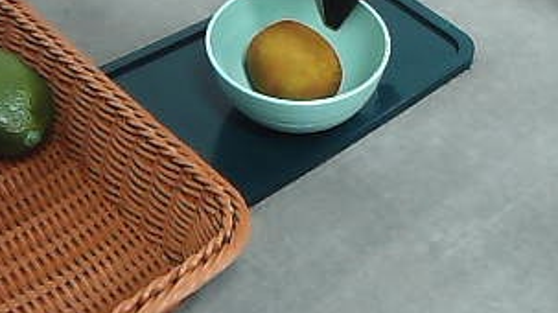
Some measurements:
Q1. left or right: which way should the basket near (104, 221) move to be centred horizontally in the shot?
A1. right

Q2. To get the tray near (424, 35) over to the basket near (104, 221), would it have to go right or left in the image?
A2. left

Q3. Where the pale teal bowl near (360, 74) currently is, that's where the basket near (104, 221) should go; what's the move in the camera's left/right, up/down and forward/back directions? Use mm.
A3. right by 152, up by 94 and forward by 82

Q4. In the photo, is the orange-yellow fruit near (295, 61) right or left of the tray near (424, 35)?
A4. left

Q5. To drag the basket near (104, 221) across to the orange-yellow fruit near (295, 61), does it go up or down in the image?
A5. up

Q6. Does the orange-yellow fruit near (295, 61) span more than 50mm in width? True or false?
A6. True

